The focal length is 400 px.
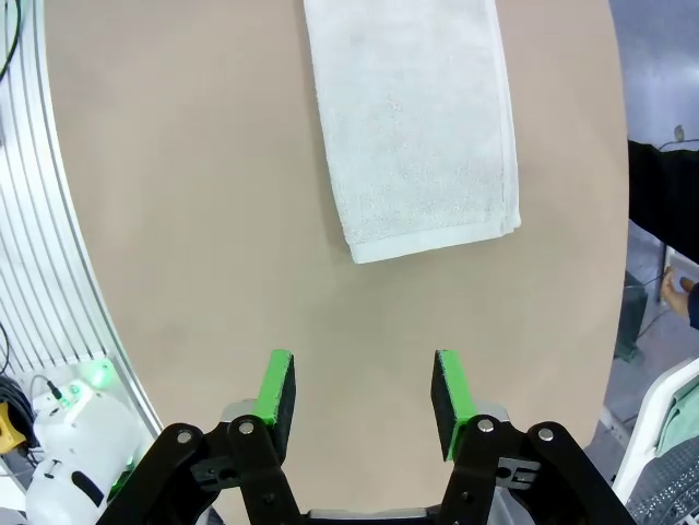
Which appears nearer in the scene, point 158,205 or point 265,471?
point 265,471

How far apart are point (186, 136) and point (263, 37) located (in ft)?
0.36

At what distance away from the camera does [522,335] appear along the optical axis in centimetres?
42.7

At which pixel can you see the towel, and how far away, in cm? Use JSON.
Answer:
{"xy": [410, 121], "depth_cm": 33.2}

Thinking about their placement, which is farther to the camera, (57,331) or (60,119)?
(57,331)

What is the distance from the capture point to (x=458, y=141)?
0.34m

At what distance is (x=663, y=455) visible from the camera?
0.60 metres

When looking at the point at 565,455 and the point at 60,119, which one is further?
the point at 60,119

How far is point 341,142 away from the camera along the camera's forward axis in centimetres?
33.1

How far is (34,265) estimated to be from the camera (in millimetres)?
460

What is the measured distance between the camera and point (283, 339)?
0.39 metres

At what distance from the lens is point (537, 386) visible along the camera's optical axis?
0.46 meters

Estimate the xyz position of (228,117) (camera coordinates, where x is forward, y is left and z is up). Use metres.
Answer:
(0.312, 0.105, 0.132)

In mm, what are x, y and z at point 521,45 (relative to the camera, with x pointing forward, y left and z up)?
(317, -166, 219)

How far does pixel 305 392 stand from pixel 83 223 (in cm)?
29.0

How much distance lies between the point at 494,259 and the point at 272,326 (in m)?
0.23

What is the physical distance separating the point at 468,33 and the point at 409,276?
24.1 centimetres

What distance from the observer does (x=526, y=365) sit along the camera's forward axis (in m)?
0.44
